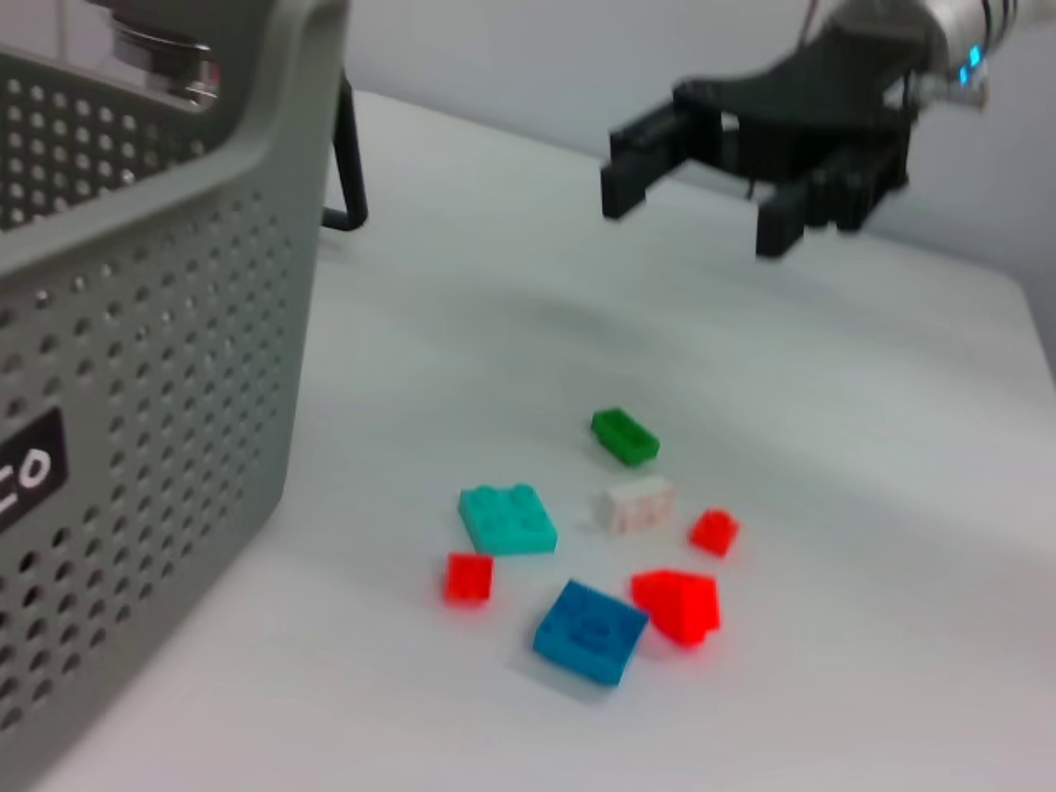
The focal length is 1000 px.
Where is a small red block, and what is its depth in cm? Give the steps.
Location: (467, 586)
Edges: (469, 555), (469, 603)
Apparent size = 603 - 555 = 48 px
Physical size ≈ 1.7 cm
Depth = focal length × physical size / apparent size = 1000 × 1.7 / 48 = 35.4 cm
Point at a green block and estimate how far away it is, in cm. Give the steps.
Location: (614, 428)
Edges: (596, 414), (651, 460)
Apparent size = √((651 - 596)² + (460 - 414)²) = 72 px
Physical size ≈ 3.3 cm
Depth = focal length × physical size / apparent size = 1000 × 3.3 / 72 = 45.8 cm
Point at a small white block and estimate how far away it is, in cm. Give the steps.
Location: (639, 504)
Edges: (632, 483), (643, 529)
Apparent size = √((643 - 632)² + (529 - 483)²) = 47 px
Physical size ≈ 2.0 cm
Depth = focal length × physical size / apparent size = 1000 × 2.0 / 47 = 42.6 cm
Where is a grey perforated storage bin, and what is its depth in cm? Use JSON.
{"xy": [159, 221], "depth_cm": 23.0}
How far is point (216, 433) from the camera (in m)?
0.294
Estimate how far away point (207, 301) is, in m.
0.264
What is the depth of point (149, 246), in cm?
23.0
